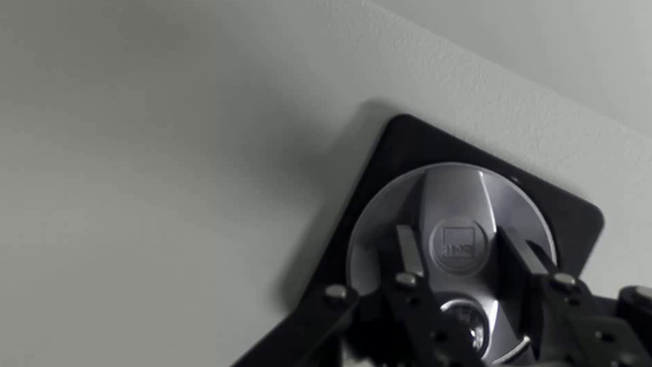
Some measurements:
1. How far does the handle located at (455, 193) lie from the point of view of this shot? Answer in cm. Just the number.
16.9
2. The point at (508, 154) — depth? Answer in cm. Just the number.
21.9
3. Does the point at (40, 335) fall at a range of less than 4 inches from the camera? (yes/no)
no
